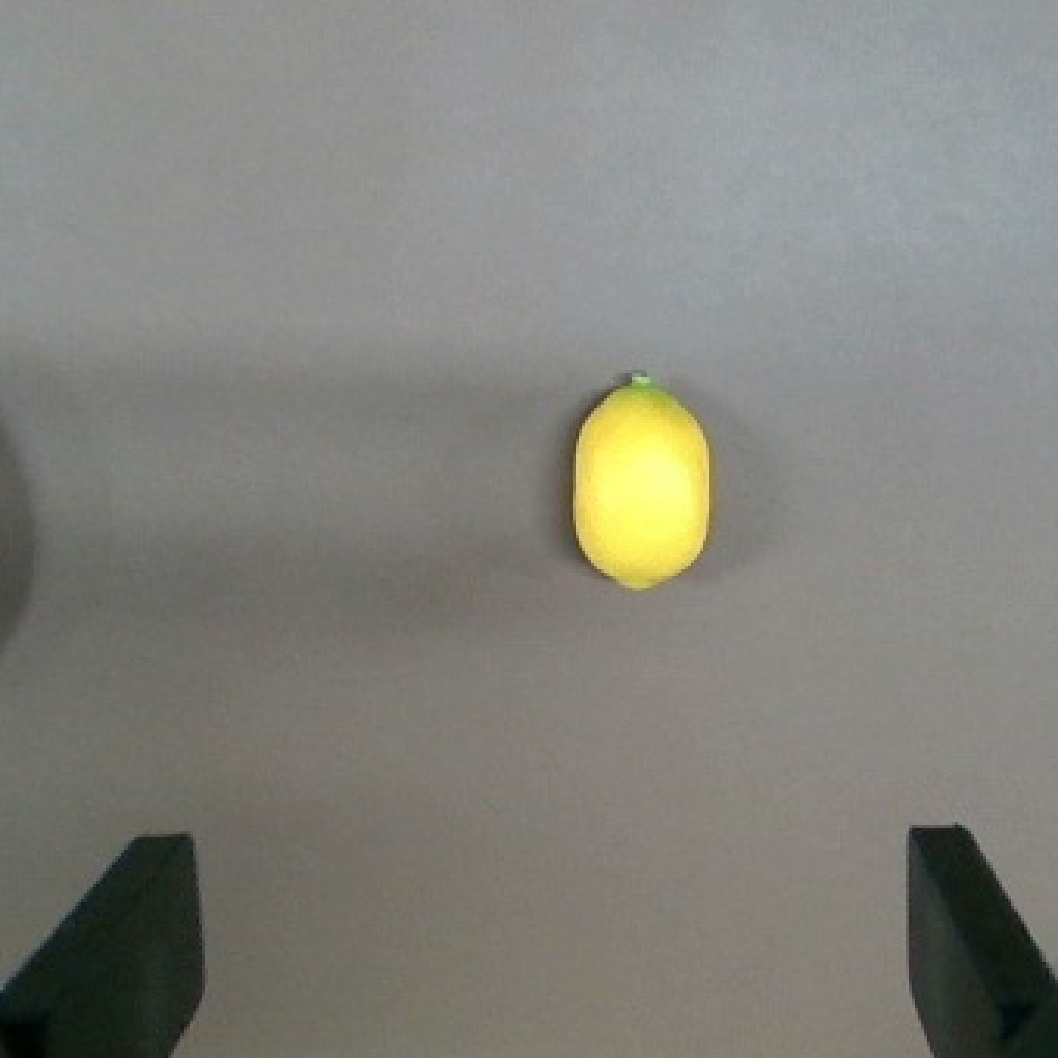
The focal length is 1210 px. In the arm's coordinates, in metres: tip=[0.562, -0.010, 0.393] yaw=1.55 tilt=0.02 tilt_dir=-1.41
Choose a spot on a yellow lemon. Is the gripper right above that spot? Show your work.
Yellow lemon: at (642, 480)
Spot straight below the gripper: (614, 452)
Error right in the picture ≈ 0.012 m
Error up in the picture ≈ -0.012 m
Picture right, in the arm's axes = (cos(yaw), sin(yaw)) = (cos(1.55), sin(1.55)) = (0.021, 1.000)
Picture up, in the arm's axes = (-sin(yaw), cos(yaw)) = (-1.000, 0.021)
Move = error right · picture right + error up · picture up = 0.012 · (0.021, 1.000) + (-0.012) · (-1.000, 0.021) = (0.012, 0.012) m
Goal = tip + move = (0.562, -0.010) + (0.012, 0.012) = (0.574, 0.002) m
Length of the move = √(0.012² + 0.012²) = 0.017 m
Lined up (within 0.02 m)? 0.017 < 0.02, so yes
